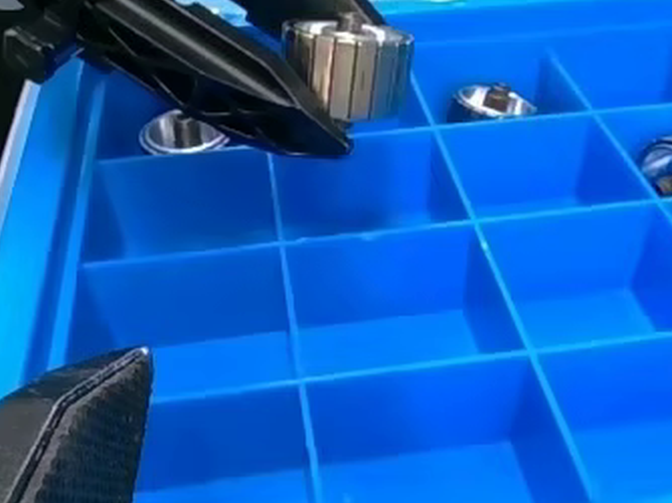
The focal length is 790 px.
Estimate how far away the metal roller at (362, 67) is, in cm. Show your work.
Actual size ≈ 3.0 cm
Opposite edges: (300, 75), (411, 61)
Size in pixels = sqrt((411 - 300)^2 + (75 - 61)^2) = 112 px
Depth = focal length * actual size / size in pixels = 790 * 3.0 / 112 = 21.2 cm
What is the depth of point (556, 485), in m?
0.180
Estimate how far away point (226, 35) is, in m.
0.188
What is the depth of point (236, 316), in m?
0.229
